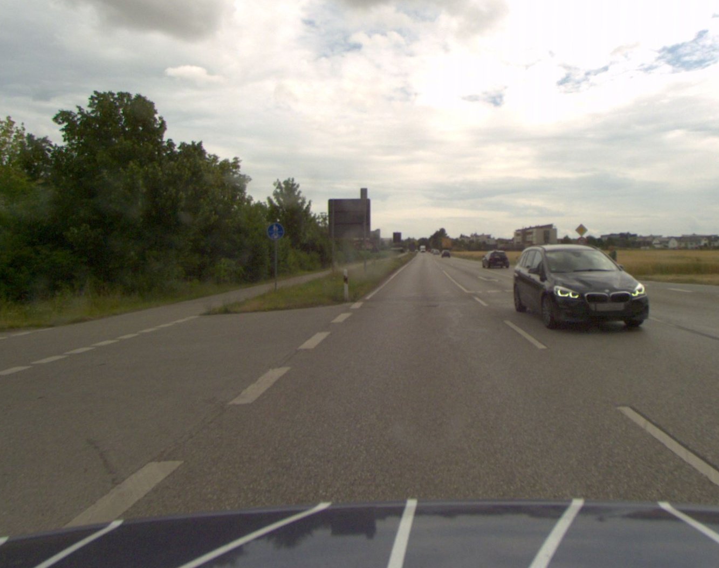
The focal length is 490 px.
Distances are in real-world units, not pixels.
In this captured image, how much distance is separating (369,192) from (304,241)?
15368 millimetres

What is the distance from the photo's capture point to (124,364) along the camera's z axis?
836cm

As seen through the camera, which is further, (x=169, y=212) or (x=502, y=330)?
(x=169, y=212)

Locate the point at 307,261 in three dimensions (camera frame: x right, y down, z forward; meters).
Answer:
(-4.12, -1.99, 42.36)

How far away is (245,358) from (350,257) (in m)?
56.3

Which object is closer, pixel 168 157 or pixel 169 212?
pixel 169 212

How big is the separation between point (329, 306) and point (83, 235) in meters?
9.48

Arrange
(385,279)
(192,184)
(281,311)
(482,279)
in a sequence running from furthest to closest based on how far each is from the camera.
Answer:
1. (385,279)
2. (482,279)
3. (192,184)
4. (281,311)

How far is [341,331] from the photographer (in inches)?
422

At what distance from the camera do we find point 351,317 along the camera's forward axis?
1271 cm

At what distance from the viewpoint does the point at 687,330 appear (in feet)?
29.3

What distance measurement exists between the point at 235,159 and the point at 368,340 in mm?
23359

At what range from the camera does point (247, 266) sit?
28.1 meters

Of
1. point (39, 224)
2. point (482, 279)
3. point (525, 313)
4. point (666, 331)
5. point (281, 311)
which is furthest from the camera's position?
point (482, 279)

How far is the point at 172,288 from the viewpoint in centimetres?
2102

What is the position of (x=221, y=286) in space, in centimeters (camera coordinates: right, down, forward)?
(-665, 7, 2535)

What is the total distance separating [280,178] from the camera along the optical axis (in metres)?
44.9

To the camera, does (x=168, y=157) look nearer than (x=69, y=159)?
No

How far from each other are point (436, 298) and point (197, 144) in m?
13.3

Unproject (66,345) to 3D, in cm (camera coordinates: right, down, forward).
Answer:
(-569, 117, 1052)

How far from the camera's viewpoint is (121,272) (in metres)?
21.0

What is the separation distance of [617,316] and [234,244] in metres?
23.2

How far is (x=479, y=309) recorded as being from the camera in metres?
13.3
